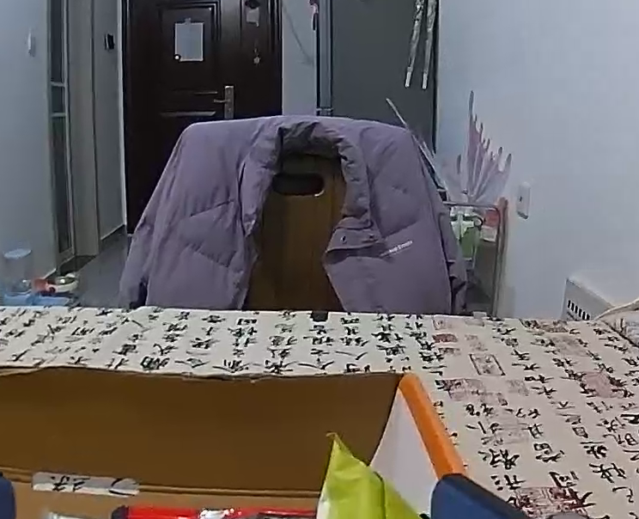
Distance of the spot at pixel x=486, y=293 from the lens? A rough figure will do.
Answer:
Somewhere near 2.1 meters.
From this vantage point, how far off is the spot at pixel x=199, y=496? A rough figure will do.
Answer:
Close to 0.3 meters.
What distance is the spot at pixel x=322, y=514 from the camera at? A rough figure will do.
Answer:
Roughly 0.2 meters.
Under 7 meters from the camera, the spot at pixel x=33, y=67? (yes/no)
Answer:
yes
Can you estimate how far the spot at pixel x=163, y=385 is from the spot at pixel x=33, y=67? A rough figure will do.
Answer:
I'd say 3.2 meters.
Which one is closer up, the spot at pixel x=163, y=385 or the spot at pixel x=619, y=149?
Answer:
The spot at pixel x=163, y=385 is in front.
